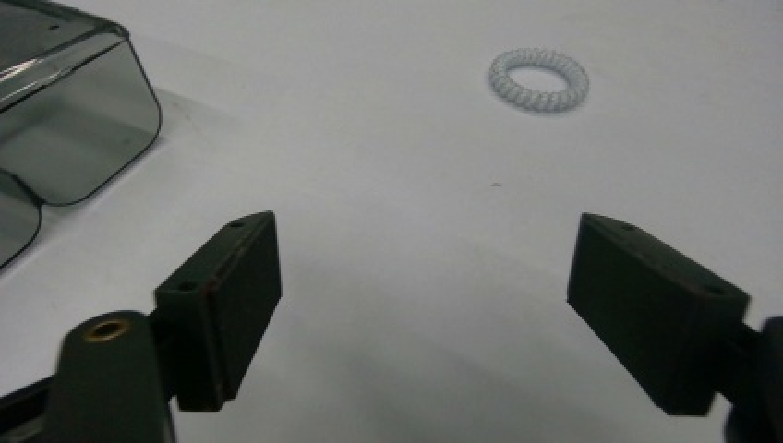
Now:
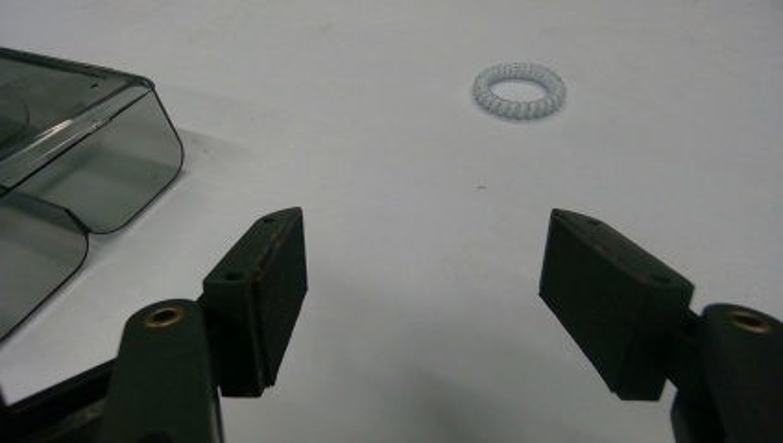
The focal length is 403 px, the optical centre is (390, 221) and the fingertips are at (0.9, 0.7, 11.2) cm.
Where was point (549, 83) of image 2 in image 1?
[571, 74]
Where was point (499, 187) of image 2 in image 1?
[516, 185]
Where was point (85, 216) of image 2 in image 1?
[39, 184]
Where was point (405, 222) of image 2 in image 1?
[411, 217]
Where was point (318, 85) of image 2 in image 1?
[319, 54]
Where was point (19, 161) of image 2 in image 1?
out of view
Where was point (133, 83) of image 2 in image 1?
[104, 30]
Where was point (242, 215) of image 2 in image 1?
[227, 195]
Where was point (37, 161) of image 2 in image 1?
out of view
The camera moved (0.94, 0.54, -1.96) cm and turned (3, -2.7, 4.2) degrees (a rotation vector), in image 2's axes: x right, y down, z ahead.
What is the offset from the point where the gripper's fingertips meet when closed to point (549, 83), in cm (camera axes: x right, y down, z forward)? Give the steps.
Same point in image 1: (571, 74)
Lens distortion: small
Corrected for the turn = (571, 74) rotated by (-3, 2.7, -4.2) degrees = (580, 81)
Shift in x = 580 - 549 = 31 px
Pixels from centre = 580 - 390 = 190 px
Depth = (focal length · move right - pixels from centre · move ahead) / shift = (403 · 0.94 - 190 · (-1.96)) / 31 = (378.82 - (-372.4)) / 31 = 751.22 / 31 = 24.2 cm
Right of the camera = (x - centre x) · depth / focal length = (549 - 390) · 24.2 / 403 = 9.5 cm
Down from the camera = (y - centre y) · depth / focal length = (83 - 221) · 24.2 / 403 = -8.3 cm
Offset = (right, down, depth) - fingertips = (9.5, -8.3, 24.2) - (0.9, 0.7, 11.2) = (8.6, -9.0, 13.0) cm
Between the fingers? no
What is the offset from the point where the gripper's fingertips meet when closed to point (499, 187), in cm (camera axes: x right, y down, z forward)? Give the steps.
Same point in image 1: (516, 185)
Lens distortion: small
Corrected for the turn = (516, 185) rotated by (-3, 2.7, -4.2) degrees = (534, 196)
Shift in x = 534 - 499 = 35 px
Pixels from centre = 534 - 390 = 144 px
Depth = (focal length · move right - pixels from centre · move ahead) / shift = (403 · 0.94 - 144 · (-1.96)) / 35 = (378.82 - (-282.24)) / 35 = 661.06 / 35 = 18.9 cm
Right of the camera = (x - centre x) · depth / focal length = (499 - 390) · 18.9 / 403 = 5.1 cm
Down from the camera = (y - centre y) · depth / focal length = (187 - 221) · 18.9 / 403 = -1.6 cm
Offset = (right, down, depth) - fingertips = (5.1, -1.6, 18.9) - (0.9, 0.7, 11.2) = (4.2, -2.3, 7.7) cm
Between the fingers? no
